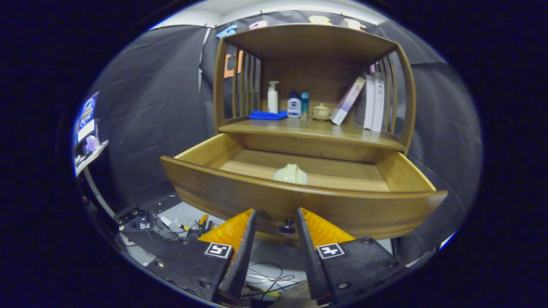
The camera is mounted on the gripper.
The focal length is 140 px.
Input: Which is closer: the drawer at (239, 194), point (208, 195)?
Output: The drawer at (239, 194).
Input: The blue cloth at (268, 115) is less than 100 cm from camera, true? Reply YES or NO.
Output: YES.
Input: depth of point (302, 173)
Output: Approximately 32.5 cm.
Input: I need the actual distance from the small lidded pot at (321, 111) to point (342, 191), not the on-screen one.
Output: Approximately 48.1 cm.
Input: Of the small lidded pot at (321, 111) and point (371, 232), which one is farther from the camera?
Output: The small lidded pot at (321, 111).
